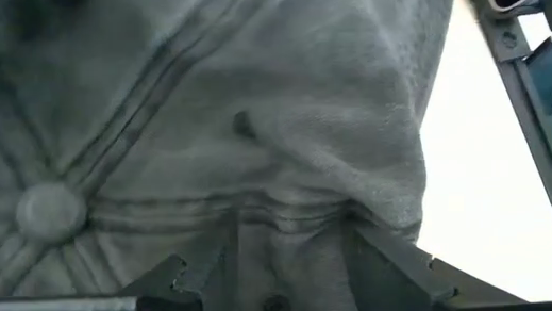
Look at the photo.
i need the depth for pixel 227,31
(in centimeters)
Roughly 11.5 centimeters.
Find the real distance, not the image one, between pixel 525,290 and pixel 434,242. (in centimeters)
Roughly 5.4 centimeters.
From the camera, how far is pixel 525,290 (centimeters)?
Roughly 15.6 centimeters.
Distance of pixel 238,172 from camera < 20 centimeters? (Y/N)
Y
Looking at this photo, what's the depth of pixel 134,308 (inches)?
The depth is 1.3 inches.
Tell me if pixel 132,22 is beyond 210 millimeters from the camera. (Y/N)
N
